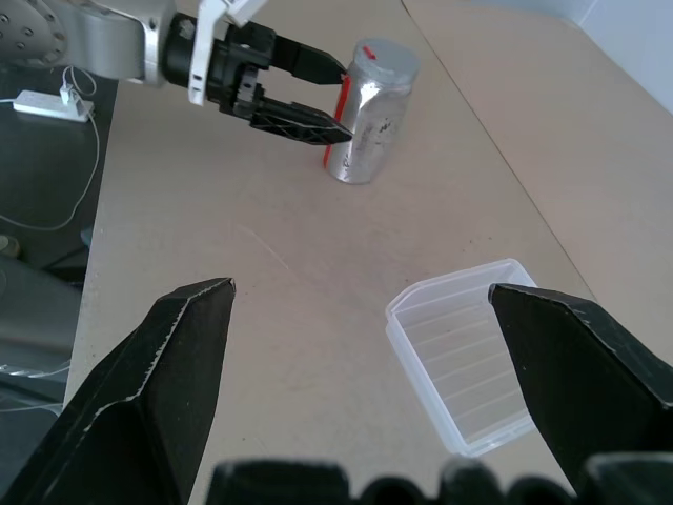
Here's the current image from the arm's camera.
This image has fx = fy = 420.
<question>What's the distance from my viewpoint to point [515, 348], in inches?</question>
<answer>3.7 in.</answer>
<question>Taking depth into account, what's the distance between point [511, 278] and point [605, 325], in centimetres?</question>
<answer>30.0 cm.</answer>
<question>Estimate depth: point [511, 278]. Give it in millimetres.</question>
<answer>352 mm.</answer>
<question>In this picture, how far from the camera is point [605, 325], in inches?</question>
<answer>2.8 in.</answer>
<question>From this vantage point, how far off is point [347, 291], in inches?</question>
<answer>12.4 in.</answer>
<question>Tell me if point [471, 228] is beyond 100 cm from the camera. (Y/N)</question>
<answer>N.</answer>
